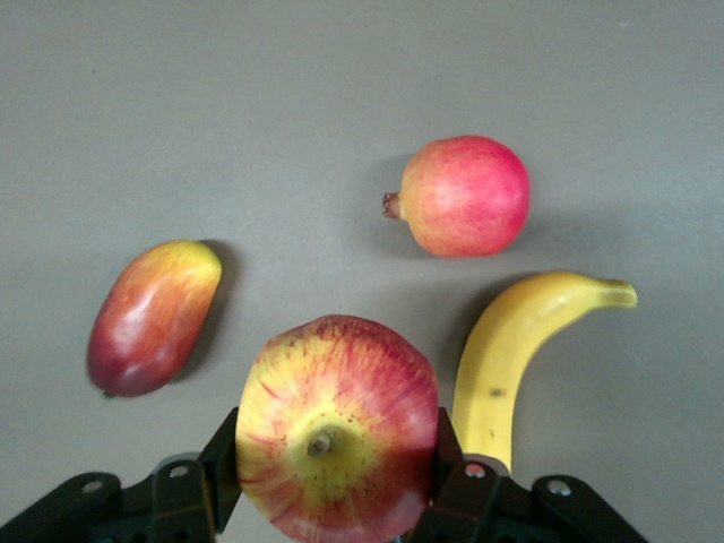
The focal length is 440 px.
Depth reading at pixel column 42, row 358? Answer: 0.340 meters
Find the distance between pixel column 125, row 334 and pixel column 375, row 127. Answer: 0.215 meters
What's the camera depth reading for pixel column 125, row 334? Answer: 0.275 meters
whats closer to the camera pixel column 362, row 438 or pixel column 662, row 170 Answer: Pixel column 362, row 438
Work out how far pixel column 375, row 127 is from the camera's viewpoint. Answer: 0.306 meters
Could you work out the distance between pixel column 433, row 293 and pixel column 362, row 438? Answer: 0.194 meters
